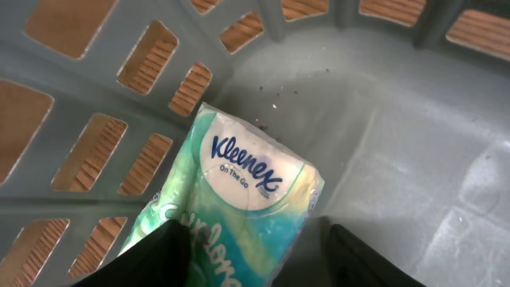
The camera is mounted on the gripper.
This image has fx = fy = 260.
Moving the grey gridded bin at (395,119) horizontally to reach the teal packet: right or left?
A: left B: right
A

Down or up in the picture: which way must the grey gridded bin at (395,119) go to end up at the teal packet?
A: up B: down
B

